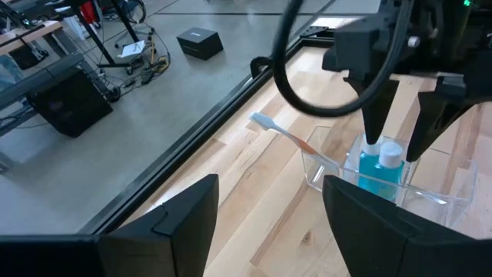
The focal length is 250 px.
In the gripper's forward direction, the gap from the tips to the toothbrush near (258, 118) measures nineteen centimetres.
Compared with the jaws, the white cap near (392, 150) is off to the right.
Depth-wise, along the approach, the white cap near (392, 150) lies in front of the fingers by sixteen centimetres.
